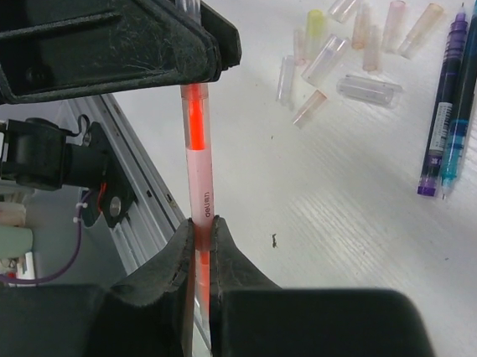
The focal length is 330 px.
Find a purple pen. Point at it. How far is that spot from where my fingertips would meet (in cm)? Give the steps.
Where the fingertips would meet: pixel (205, 225), depth ≈ 14.9 cm
Purple pen: pixel (456, 41), depth ≈ 19.9 cm
Forward = object depth - fingertip depth = 19.9 - 14.9 = 5.0 cm
Right of the fingertips ≈ 15.1 cm
Down from the fingertips ≈ -10.5 cm
Total distance = √(forward² + right² + down²) = √(5.0² + 15.1² + (-10.5)²) = 19.1 cm
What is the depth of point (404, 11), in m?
0.229
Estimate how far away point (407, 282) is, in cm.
20.5
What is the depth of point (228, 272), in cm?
8.4
